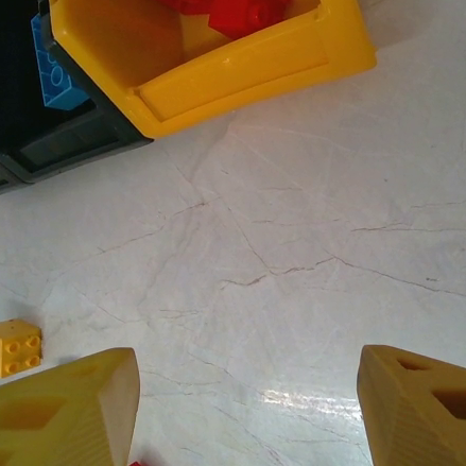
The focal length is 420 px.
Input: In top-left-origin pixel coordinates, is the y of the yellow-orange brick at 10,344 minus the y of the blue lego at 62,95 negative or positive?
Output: positive
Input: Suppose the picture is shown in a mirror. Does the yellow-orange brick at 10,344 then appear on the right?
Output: yes
